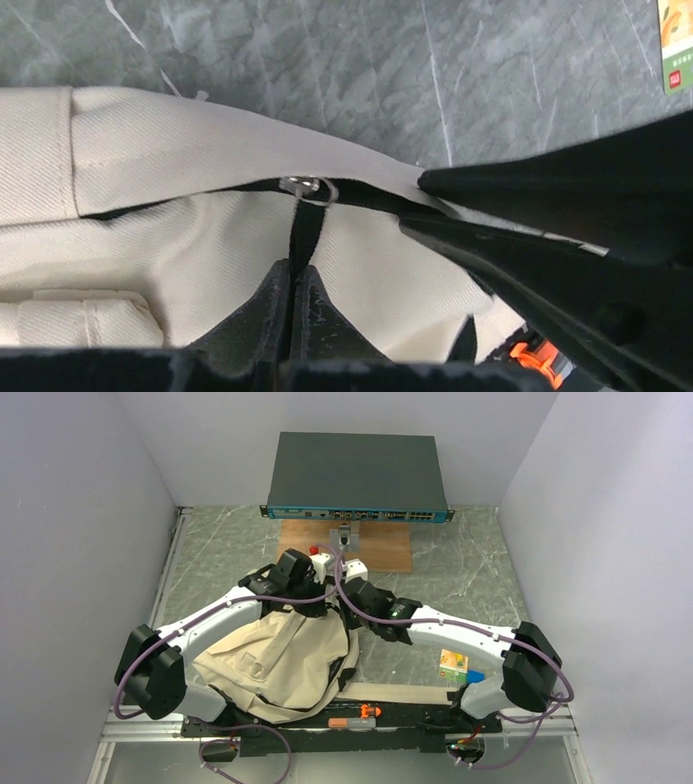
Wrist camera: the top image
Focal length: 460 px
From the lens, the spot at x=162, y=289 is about 16.2 cm away.
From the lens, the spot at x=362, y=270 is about 18.6 cm away.
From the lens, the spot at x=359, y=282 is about 18.6 cm away.
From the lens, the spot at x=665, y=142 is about 9.6 cm away.
